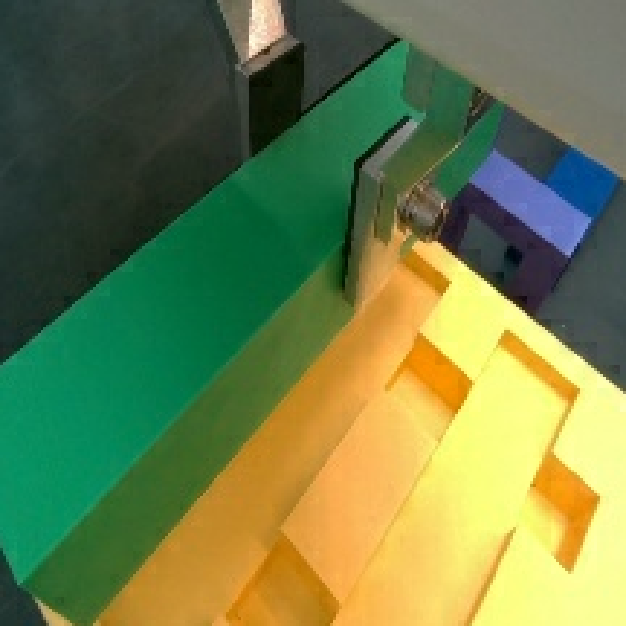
The distance from the camera to the point at (166, 592) is 18.1 cm.
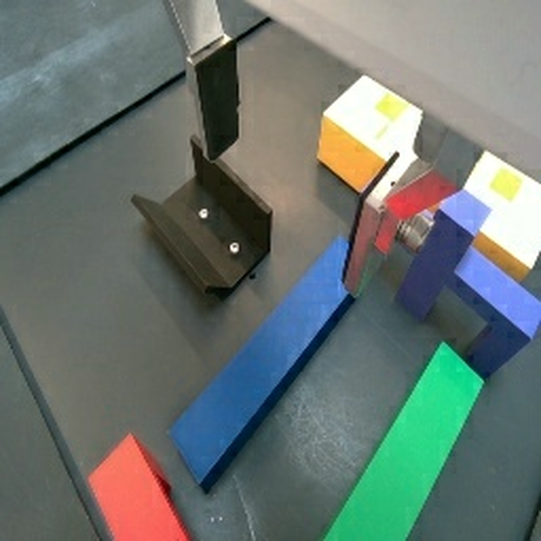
The distance from the camera to the point at (115, 463) is 20.1 cm.
